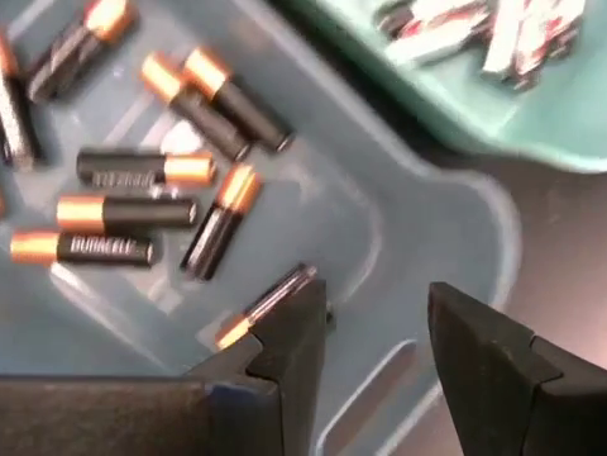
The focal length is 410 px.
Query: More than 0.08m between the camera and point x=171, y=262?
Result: Yes.
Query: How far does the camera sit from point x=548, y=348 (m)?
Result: 0.065m.
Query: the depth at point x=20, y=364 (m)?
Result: 0.140m.
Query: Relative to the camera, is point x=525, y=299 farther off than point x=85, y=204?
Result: Yes.
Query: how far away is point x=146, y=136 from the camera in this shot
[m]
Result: 0.172m.
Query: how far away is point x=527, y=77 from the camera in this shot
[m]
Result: 0.177m.
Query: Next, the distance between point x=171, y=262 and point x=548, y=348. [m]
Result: 0.147m.
